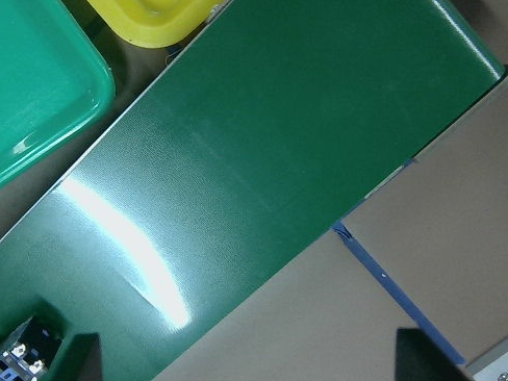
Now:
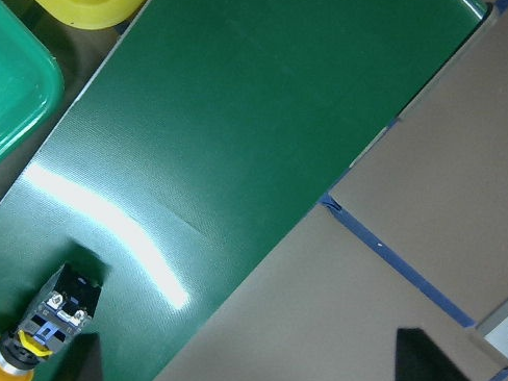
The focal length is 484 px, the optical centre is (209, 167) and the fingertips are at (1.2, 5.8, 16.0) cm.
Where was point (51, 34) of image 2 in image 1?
[109, 46]
